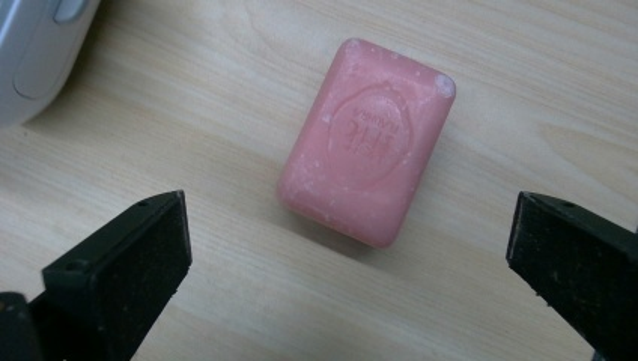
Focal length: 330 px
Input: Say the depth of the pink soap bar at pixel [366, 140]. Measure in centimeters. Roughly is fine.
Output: 13 centimeters
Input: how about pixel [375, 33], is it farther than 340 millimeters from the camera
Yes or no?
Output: no
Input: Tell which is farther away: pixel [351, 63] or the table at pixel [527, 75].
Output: the table at pixel [527, 75]
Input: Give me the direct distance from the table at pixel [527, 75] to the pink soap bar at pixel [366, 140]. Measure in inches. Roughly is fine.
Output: 4 inches
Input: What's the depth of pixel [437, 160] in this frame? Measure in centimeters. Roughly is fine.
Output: 16 centimeters
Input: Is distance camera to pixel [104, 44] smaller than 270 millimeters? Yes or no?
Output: yes
